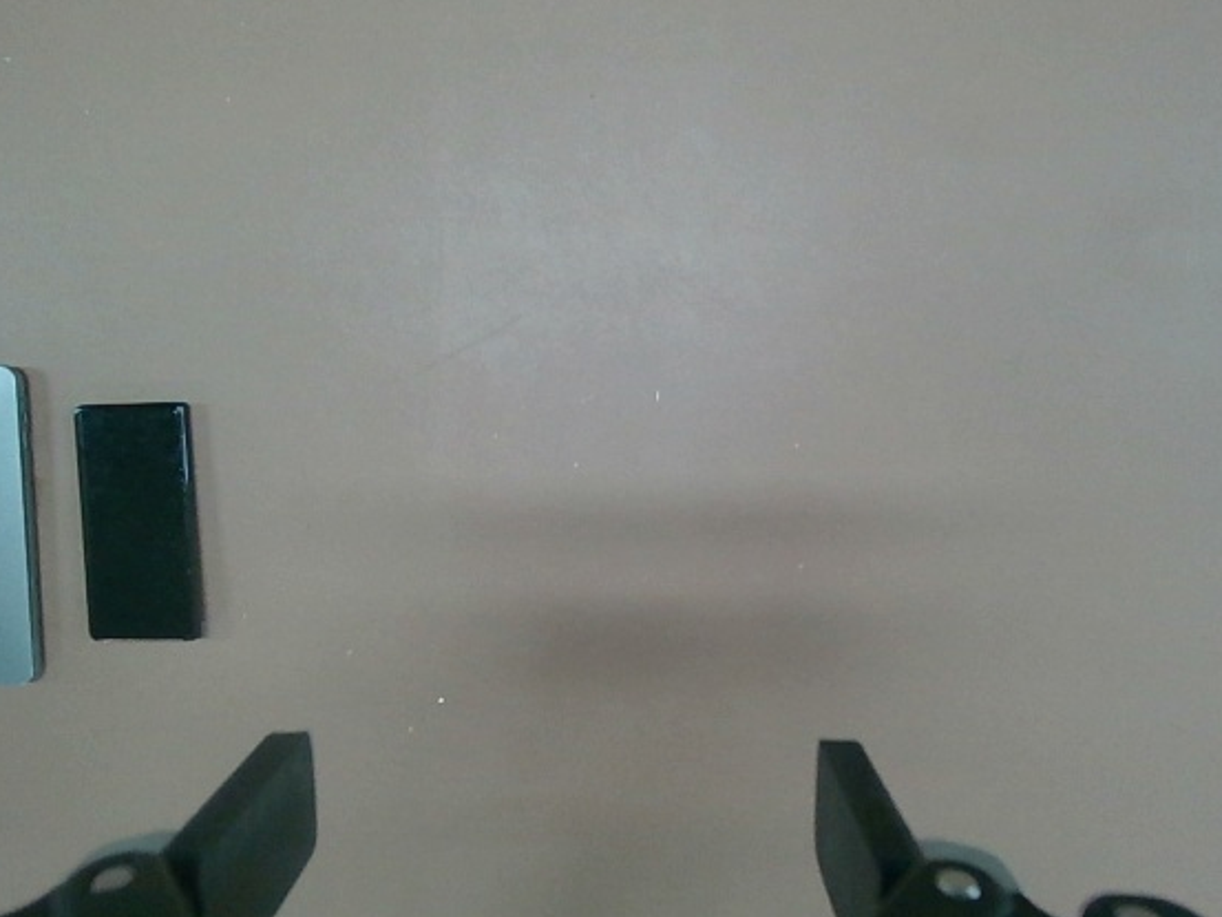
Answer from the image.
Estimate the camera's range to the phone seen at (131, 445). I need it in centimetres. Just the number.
55
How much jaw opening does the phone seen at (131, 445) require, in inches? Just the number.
3
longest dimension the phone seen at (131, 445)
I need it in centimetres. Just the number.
15
